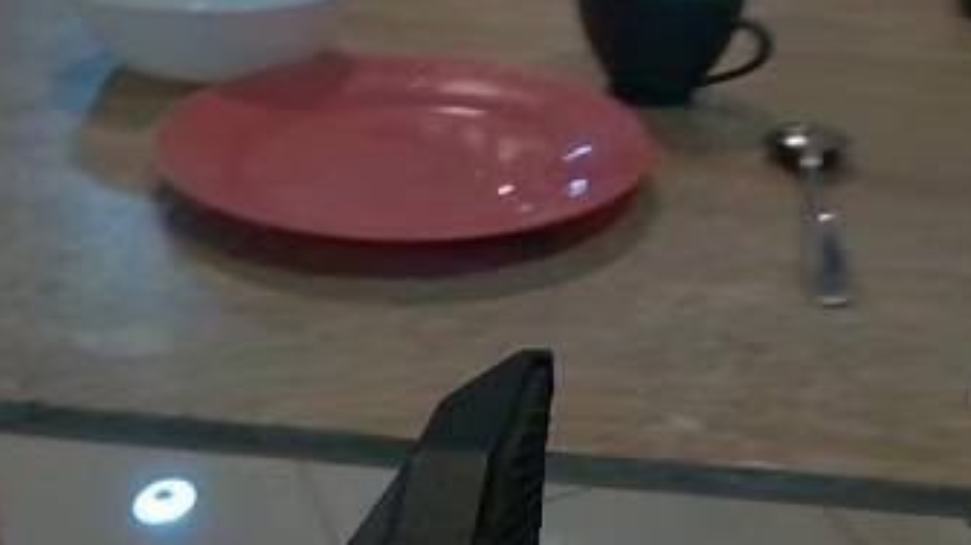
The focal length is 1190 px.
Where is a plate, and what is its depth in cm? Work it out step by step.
Location: (401, 149)
Edges: (157, 149), (650, 149)
Span in pixels = 650 - 157 = 493 px
Physical span ≈ 20.6 cm
Depth = focal length · physical span / span in pixels = 1190 · 20.6 / 493 = 49.7 cm
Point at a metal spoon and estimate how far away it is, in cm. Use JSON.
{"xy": [807, 149], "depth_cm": 55.1}
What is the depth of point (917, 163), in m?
0.58
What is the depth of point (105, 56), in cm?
62.7
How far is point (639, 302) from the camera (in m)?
0.43
